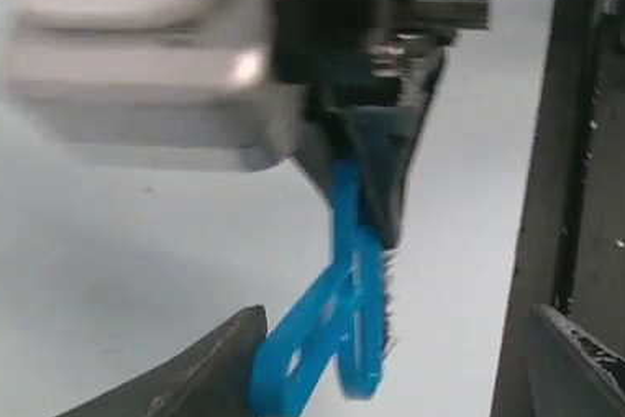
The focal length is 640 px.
[request] What depth does the camera see the blue brush located at (340, 307) at? Use cm. Answer in a sentence.
[reply] From the viewpoint of this photo, the blue brush located at (340, 307) is 20 cm away.
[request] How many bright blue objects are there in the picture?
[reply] There is one bright blue object.
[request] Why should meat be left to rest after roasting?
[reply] Resting lets the juices settle back through the meat, so it stays moist when cut.
[request] Should you shift left or right to be lined up with the blue brush located at (340, 307)? Answer in a sentence.
[reply] To grasp the blue brush located at (340, 307), the jaws have to slide left.
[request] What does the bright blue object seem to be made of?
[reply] It seems to be made of plastic.
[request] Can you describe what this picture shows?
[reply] A robot gripper holds a blue brush-like object with an open, looped frame above a pale surface, with a dark area on the right and the camera's own gripper fingers at the bottom edge.
